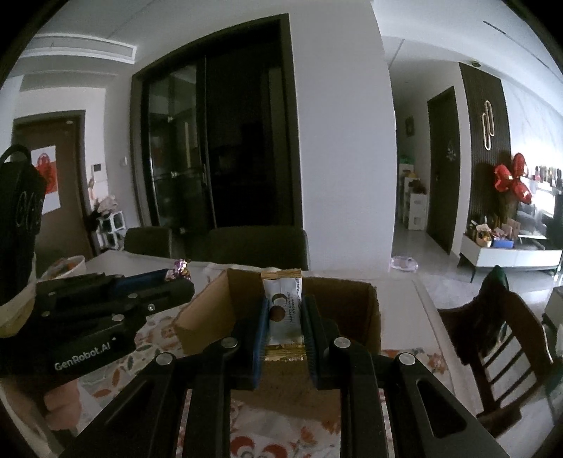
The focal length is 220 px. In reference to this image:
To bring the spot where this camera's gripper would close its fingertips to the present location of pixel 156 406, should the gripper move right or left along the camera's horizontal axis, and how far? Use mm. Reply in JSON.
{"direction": "left", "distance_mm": 40}

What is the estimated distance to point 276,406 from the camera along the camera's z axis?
22.4cm

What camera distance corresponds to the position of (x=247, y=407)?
0.246 m

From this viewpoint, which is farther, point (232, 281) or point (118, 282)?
point (232, 281)

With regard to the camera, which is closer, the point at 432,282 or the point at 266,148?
the point at 266,148

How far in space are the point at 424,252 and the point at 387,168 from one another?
5.603 feet

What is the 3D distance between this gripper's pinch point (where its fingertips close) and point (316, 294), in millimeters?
185

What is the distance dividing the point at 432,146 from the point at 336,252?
2.597 metres

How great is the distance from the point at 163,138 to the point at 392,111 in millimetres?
1771

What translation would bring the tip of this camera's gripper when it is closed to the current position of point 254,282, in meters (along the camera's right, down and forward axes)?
(-0.049, 0.024, 0.201)

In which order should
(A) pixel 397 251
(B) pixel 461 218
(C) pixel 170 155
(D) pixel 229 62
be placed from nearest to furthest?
(D) pixel 229 62 < (C) pixel 170 155 < (B) pixel 461 218 < (A) pixel 397 251

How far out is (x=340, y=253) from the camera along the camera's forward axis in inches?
55.18

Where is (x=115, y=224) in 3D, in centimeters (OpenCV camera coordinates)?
(-169.8, -18.4, 167.9)

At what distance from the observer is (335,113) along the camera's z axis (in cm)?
108.9

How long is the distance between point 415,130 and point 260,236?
12.357 feet

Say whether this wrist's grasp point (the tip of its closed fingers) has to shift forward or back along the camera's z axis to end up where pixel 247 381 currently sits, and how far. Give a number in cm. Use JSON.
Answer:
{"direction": "back", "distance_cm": 6.8}

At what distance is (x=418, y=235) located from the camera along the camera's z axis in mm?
2819

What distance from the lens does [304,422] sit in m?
0.219

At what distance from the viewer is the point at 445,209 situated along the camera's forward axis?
88.41 inches

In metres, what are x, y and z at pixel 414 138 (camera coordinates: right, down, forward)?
(2.289, -1.839, 3.027)

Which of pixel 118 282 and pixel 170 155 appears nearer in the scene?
pixel 118 282

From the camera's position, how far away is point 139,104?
1360mm

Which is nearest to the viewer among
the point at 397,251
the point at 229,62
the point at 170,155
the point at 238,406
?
the point at 238,406

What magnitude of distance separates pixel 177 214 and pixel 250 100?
1.141m

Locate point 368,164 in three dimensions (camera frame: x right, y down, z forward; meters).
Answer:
(0.491, -0.462, 1.159)

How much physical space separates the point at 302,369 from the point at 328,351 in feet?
0.391

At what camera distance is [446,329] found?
33.0 cm
